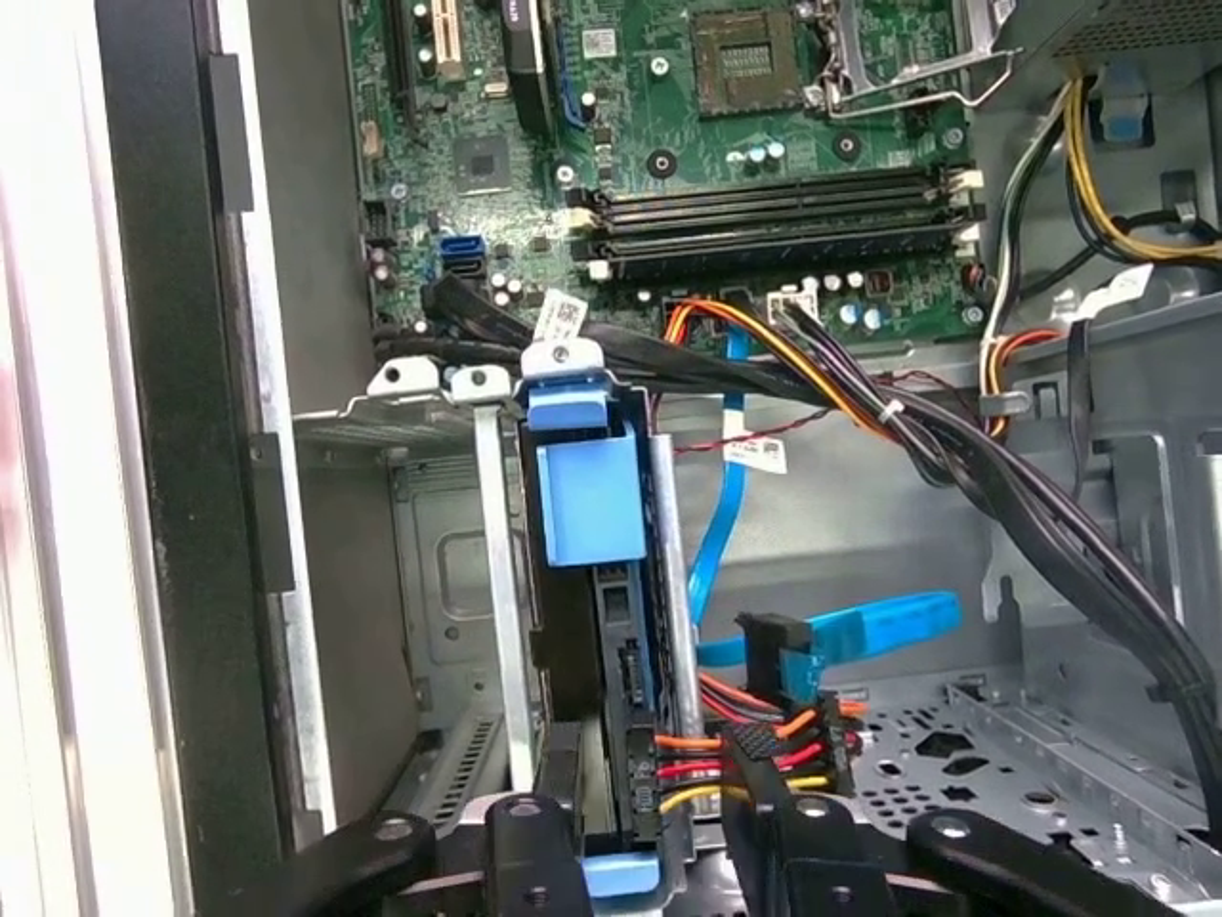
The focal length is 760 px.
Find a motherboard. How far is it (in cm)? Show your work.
Location: (634, 157)
Edge pixels: (359, 171), (972, 171)
Size in the image = 972 − 359 = 613 px
Actual size ≈ 23.9 cm
Distance = focal length × actual size ÷ size in the image = 760 × 23.9 ÷ 613 = 29.6 cm
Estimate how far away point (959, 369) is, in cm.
30.7
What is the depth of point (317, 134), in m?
0.250
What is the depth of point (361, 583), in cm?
25.4
